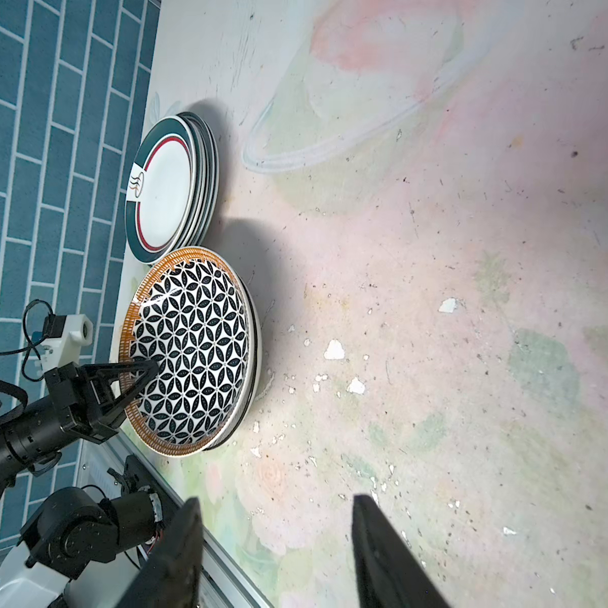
Forward gap along the approach axis between gripper tips and the plate near (188, 315)? A rough figure will do.
Answer: 30 centimetres
how much do we shift the wrist sideways to center the fingers on the plate near (188, 315)
A rough figure will do.
Answer: Left 10 centimetres
